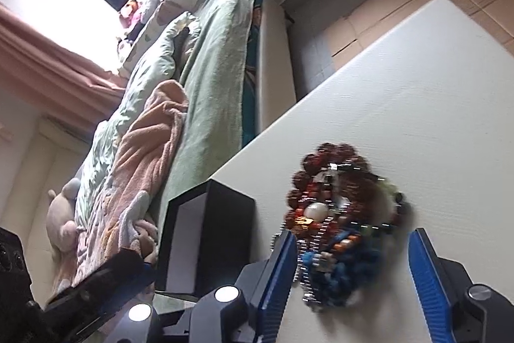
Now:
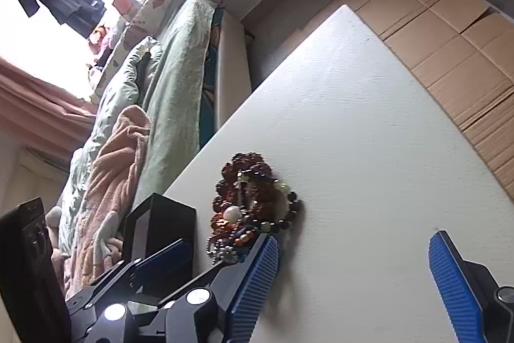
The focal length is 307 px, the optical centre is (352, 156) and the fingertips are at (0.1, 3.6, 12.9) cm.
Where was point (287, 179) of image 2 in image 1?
[389, 177]
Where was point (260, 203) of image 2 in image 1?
[357, 203]
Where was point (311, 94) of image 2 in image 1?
[413, 86]
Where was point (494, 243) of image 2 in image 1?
out of view
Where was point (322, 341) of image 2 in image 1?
out of view
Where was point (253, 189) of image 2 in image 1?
[349, 186]
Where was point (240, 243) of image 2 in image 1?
[342, 249]
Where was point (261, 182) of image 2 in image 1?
[360, 179]
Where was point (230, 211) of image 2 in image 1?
[316, 208]
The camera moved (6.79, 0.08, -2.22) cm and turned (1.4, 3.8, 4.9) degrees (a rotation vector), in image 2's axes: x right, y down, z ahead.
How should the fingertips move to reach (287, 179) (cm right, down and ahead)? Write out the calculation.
Same point in image 1: (389, 177)
Lens distortion: small
With the camera's turn undone = (389, 177) rotated by (-1.4, -3.8, -4.9) degrees = (371, 182)
Disparity in x = 371 - 287 = 84 px
Pixels from centre = 371 - 352 = 19 px
Depth = (focal length × move right - pixels from centre × move ahead) / disparity = (307 × 6.79 - 19 × (-2.22)) / 84 = (2084.53 - (-42.18)) / 84 = 2126.71 / 84 = 25.3 cm
Right of the camera = (x - centre x) × depth / focal length = (287 - 352) × 25.3 / 307 = -5.4 cm
Down from the camera = (y - centre y) × depth / focal length = (179 - 156) × 25.3 / 307 = 1.9 cm
From the fingertips = (right, down, depth) - fingertips = (-5.4, 1.9, 25.3) - (0.1, 3.6, 12.9) = (-5.5, -1.7, 12.4) cm
Would closing now pinch that exact spot? no
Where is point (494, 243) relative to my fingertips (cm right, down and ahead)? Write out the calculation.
Same point in image 1: out of view, so can't triangulate
Estimated depth ≈ 13.7 cm
Right of the camera ≈ 7.1 cm
Down from the camera ≈ 4.3 cm
From the fingertips = (right, down, depth) - fingertips = (7.1, 4.3, 13.7) - (0.1, 3.6, 12.9) = (7.0, 0.7, 0.8) cm
Would closing now pinch that exact spot? no
